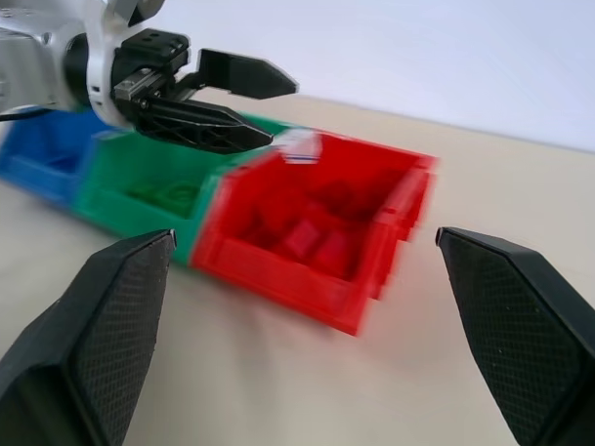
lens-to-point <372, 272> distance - 22.2 cm
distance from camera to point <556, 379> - 6.2 cm
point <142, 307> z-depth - 7.8 cm
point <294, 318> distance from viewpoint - 25.8 cm
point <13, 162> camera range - 33.8 cm
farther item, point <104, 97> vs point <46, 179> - point <46, 179>
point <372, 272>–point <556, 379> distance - 16.0 cm
